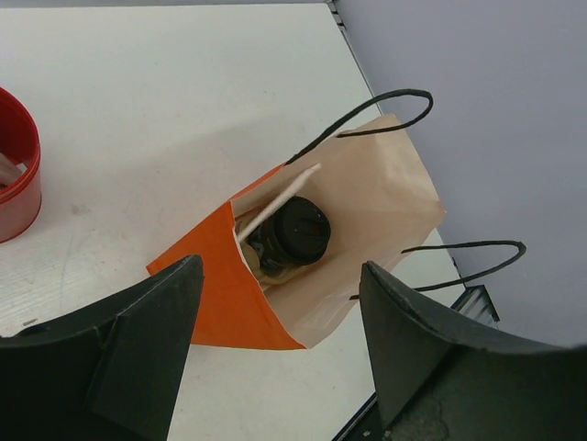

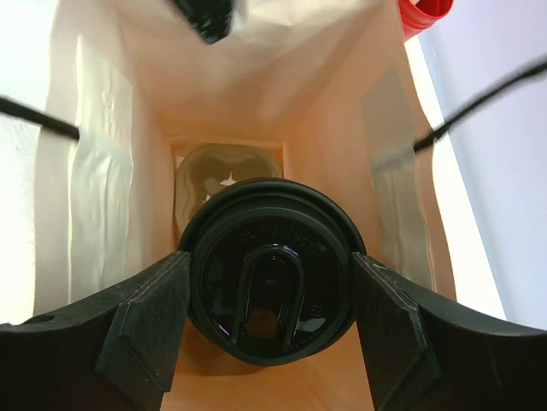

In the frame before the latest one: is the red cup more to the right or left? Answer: left
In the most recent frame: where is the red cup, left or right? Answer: right
